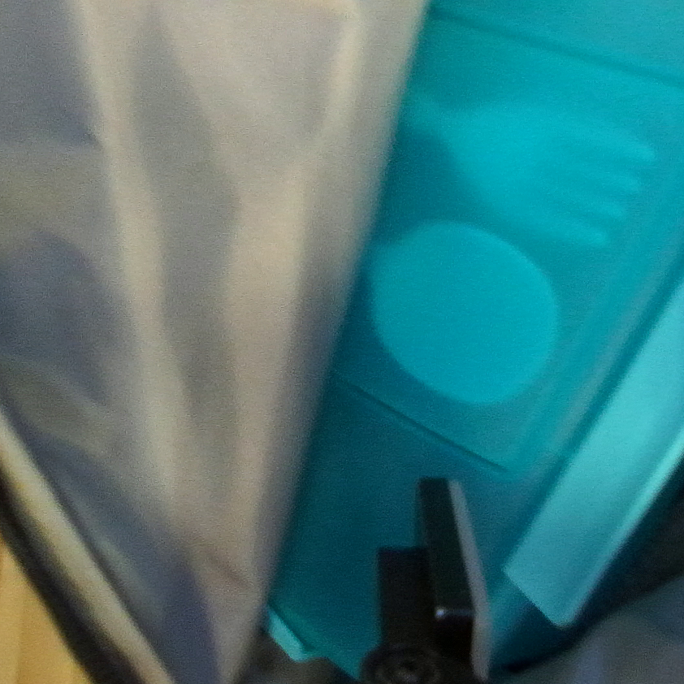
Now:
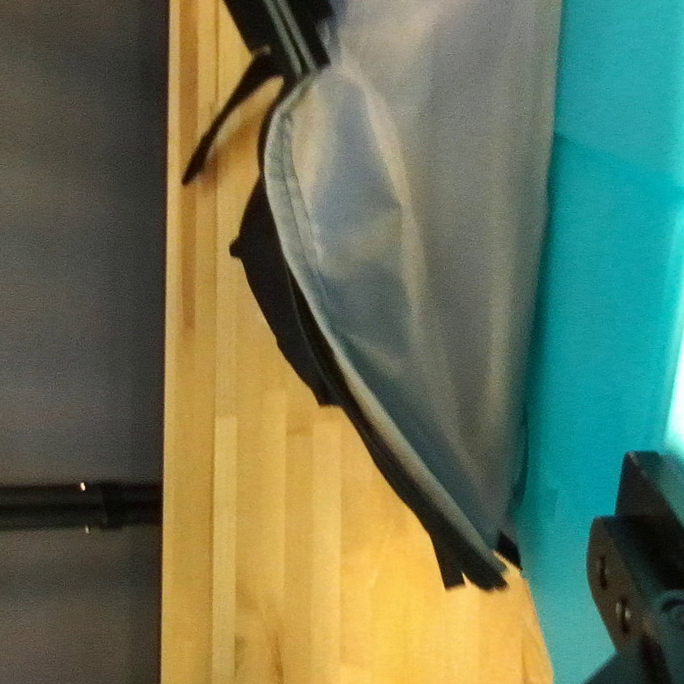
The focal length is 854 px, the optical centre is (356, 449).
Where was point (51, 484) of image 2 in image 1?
out of view
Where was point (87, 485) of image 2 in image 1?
out of view
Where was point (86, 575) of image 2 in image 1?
out of view
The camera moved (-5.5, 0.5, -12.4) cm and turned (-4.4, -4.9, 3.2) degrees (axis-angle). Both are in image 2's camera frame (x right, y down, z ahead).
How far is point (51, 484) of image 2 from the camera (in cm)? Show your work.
In image 1: out of view, so can't triangulate
Depth ≈ 80.5 cm
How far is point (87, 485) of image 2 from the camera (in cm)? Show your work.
In image 1: out of view, so can't triangulate
Depth ≈ 82.7 cm
